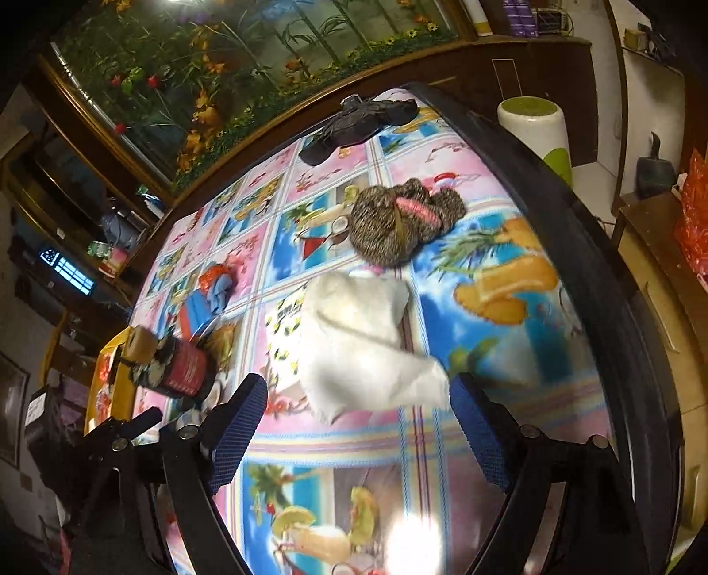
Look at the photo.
Is the lemon-print tissue pack at <282, 340> less than 30 cm from the camera? (yes/no)
yes
Which one is less deep in the scene, the surface at <393, 387> or the surface at <505, 102>? Reply in plain English.
The nearer to the camera, of the surface at <393, 387> and the surface at <505, 102>, is the surface at <393, 387>.
Tell me how much more distant the surface at <425, 224> is than the surface at <575, 323>. Roughly is fine. Reply in plain English.
The range offset of the surface at <425, 224> beyond the surface at <575, 323> is 6 cm.
How far is the crumpled white cloth at <363, 340> away from the surface at <474, 507>? Roughly is fine. Reply in plain English.
The distance separating the crumpled white cloth at <363, 340> and the surface at <474, 507> is roughly 11 cm.
If you measured from the camera, would the surface at <474, 507> or the surface at <152, 178> be closer? Reply in plain English.
In the comparison between the surface at <474, 507> and the surface at <152, 178>, the closer to the camera is the surface at <474, 507>.
Estimate the distance between the camera and the crumpled white cloth at <363, 340>. Roughly is fine. Reply in plain English.
From where the picture was taken, the crumpled white cloth at <363, 340> is about 14 cm away.
So how far is the lemon-print tissue pack at <282, 340> from the surface at <575, 323>? Roughly is fine. Reply in plain English.
Going straight from the lemon-print tissue pack at <282, 340> to the surface at <575, 323> covers 19 cm.
